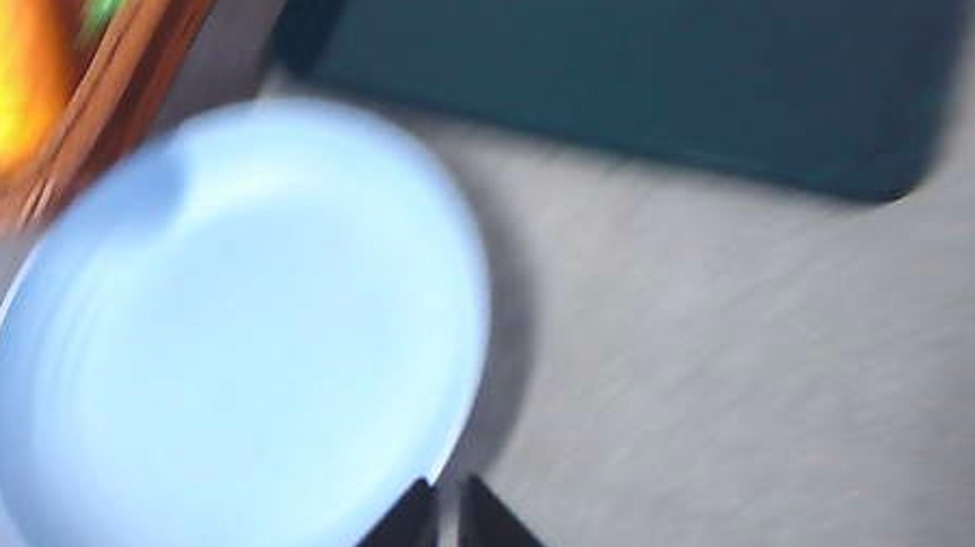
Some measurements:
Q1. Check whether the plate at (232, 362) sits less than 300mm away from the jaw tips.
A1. Yes

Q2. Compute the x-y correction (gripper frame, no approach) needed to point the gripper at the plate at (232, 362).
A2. 80mm to the left; 93mm down

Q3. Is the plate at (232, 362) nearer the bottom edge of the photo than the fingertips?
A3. No

